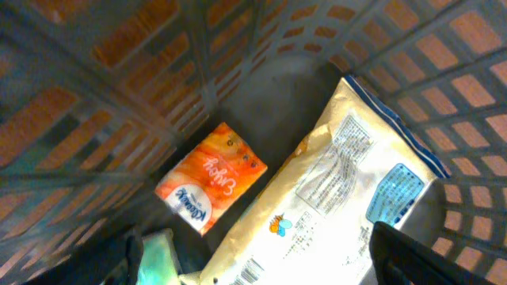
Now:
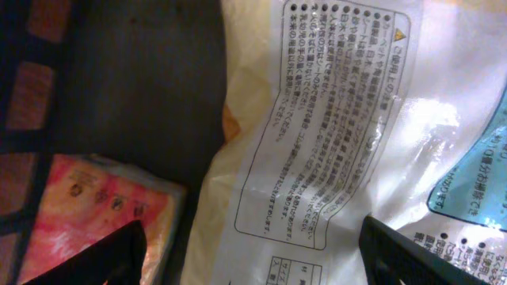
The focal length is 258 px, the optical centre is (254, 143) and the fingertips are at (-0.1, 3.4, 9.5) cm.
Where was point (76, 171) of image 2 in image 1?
[232, 134]
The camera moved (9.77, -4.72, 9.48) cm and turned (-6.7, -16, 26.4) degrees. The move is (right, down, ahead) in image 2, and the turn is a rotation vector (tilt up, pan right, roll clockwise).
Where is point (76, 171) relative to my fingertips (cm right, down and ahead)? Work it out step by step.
In image 1: (232, 134)
Lens distortion: small
Without the rotation = (232, 134) rotated by (6.7, 16, -26.4) degrees = (294, 98)
Disparity in x = 294 - 76 = 218 px
Pixels from centre = 294 - 254 = 40 px
Depth = (focal length * move right - pixels from centre * move ahead) / disparity = (258 * 9.77 - 40 * 9.48) / 218 = (2520.66 - 379.2) / 218 = 2141.46 / 218 = 9.8 cm
Right of the camera = (x - centre x) * depth / focal length = (76 - 254) * 9.8 / 258 = -6.8 cm
Down from the camera = (y - centre y) * depth / focal length = (171 - 143) * 9.8 / 258 = 1.1 cm
Offset = (right, down, depth) - fingertips = (-6.8, 1.1, 9.8) - (-0.1, 3.4, 9.5) = (-6.7, -2.3, 0.3) cm
Between the fingers? no
